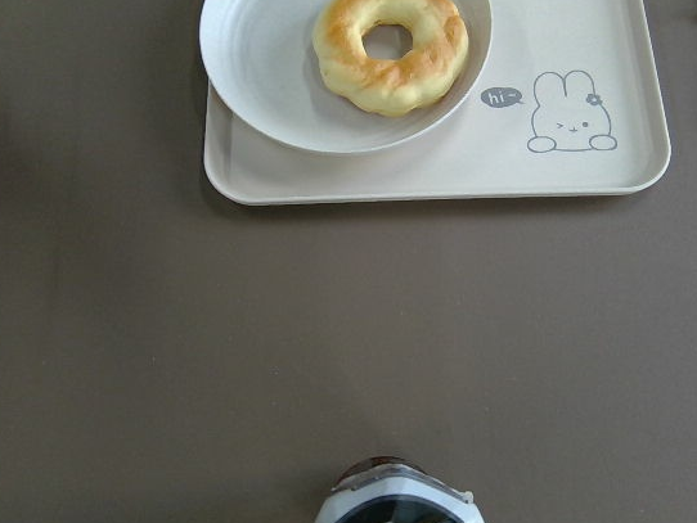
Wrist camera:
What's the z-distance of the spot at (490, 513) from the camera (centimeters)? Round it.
The depth is 34 centimeters.
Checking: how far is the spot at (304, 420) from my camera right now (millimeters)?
357 millimeters, roughly.
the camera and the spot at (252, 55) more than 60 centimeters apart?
no
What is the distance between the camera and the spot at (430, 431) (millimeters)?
Roughly 352 millimeters.
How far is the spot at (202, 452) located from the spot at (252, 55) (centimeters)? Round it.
Around 27 centimeters.
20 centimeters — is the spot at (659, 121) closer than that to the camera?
no
